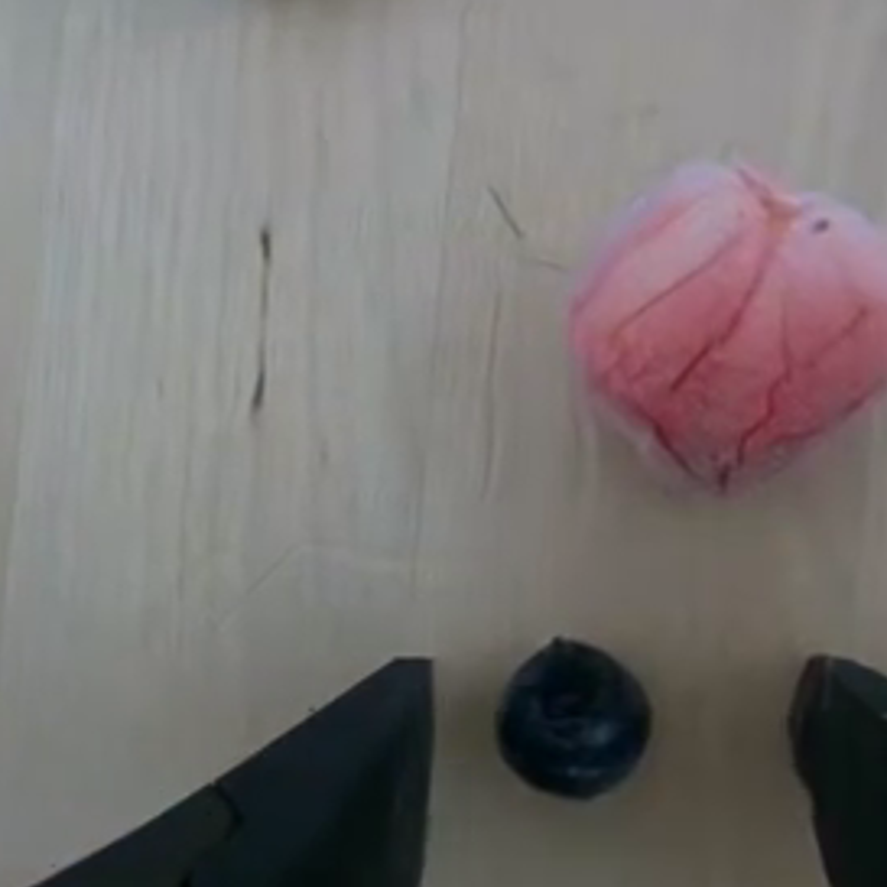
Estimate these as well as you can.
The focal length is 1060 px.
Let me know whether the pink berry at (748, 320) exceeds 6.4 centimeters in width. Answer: nope
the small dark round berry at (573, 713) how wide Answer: 1.5 centimeters
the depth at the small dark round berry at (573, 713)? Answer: 10.4 centimeters
